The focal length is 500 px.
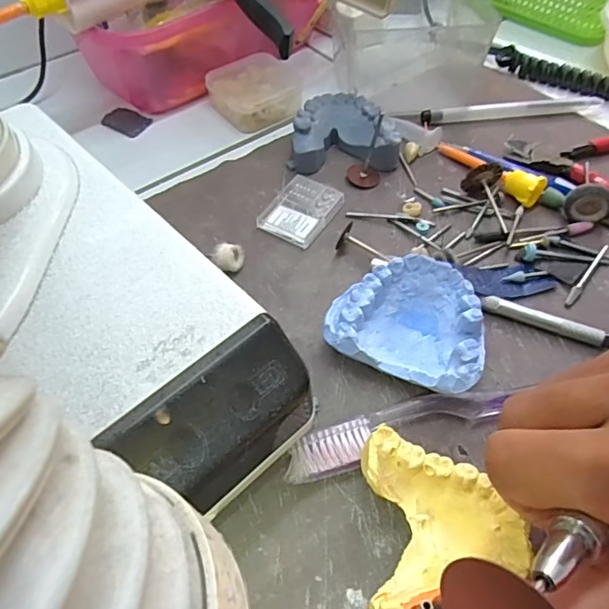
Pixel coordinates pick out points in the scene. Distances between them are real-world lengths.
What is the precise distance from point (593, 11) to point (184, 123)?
12.77 inches

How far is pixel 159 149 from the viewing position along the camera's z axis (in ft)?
1.116

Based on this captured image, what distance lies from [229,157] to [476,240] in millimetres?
165

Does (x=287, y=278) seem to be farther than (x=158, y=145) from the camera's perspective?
No

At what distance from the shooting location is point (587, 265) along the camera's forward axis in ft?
0.880

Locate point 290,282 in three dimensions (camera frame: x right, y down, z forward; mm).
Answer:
(-7, -12, 268)

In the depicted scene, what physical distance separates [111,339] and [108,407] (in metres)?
0.025

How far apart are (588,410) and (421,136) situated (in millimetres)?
231

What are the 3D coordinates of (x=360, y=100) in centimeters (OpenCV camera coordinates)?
(3.7, -13.2, 32.8)

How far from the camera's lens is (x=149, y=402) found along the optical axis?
0.155m

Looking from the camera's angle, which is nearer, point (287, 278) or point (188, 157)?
point (287, 278)

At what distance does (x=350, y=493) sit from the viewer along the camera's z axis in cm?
20.3

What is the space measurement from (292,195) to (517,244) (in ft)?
0.427

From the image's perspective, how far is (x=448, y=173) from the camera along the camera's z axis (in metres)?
0.319

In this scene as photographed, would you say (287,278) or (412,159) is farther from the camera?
(412,159)

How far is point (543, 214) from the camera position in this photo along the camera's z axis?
0.297 meters

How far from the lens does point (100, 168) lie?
8.76 inches

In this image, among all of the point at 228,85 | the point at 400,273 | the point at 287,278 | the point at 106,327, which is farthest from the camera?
the point at 228,85

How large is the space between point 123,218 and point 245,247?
0.090 meters

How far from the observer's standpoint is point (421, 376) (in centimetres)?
21.6

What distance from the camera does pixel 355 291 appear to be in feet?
0.759

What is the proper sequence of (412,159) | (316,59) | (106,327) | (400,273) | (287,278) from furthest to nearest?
(316,59) > (412,159) > (287,278) > (400,273) > (106,327)

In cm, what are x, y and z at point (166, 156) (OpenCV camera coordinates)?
(-9.2, -9.8, 33.5)
